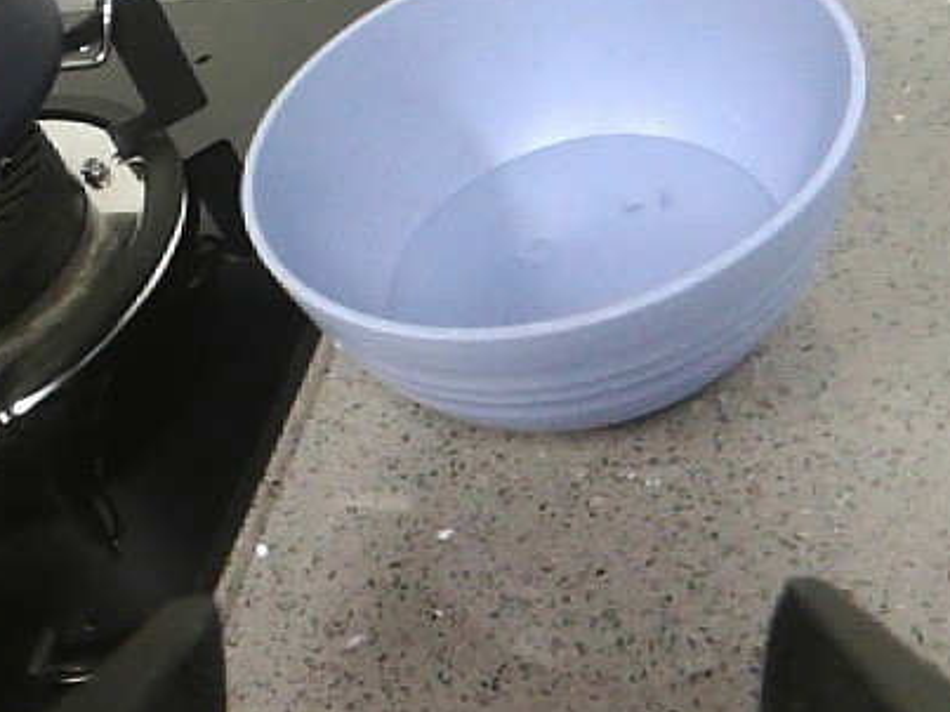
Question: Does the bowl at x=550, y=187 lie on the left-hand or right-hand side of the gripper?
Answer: Going by the photo, right.

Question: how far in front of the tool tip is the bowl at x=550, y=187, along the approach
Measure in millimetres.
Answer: Roughly 244 millimetres.

